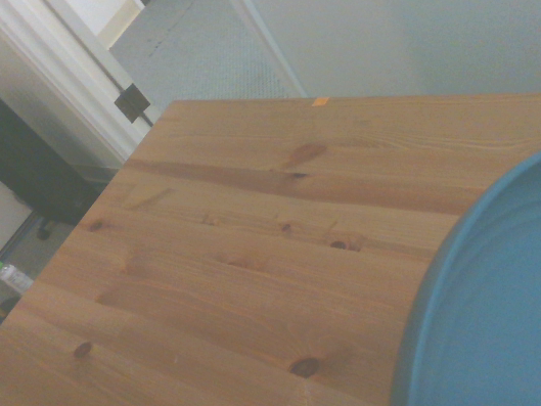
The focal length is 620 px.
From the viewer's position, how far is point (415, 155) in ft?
2.194

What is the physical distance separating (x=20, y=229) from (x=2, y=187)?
189 mm

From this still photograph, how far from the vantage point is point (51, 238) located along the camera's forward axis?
7.928ft

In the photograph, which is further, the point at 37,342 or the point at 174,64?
the point at 174,64

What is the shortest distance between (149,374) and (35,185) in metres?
1.607

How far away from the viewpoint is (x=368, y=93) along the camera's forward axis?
4.084 ft

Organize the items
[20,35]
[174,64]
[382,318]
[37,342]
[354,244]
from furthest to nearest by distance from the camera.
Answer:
[174,64], [20,35], [37,342], [354,244], [382,318]

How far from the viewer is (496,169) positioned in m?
0.606

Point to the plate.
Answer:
[513, 312]

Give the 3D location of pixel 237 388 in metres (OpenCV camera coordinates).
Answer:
(-0.031, 0.175, 0.586)

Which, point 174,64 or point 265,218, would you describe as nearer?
point 265,218

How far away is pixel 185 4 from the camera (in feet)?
11.045

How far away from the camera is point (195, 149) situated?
0.892 meters

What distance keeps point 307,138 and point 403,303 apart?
29.1 cm

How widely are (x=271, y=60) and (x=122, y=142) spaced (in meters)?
0.995

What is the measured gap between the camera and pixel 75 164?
242.5cm

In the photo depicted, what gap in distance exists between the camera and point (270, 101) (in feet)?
2.881

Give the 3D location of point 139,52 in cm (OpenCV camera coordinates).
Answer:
(-68.5, -78.9, 323.7)
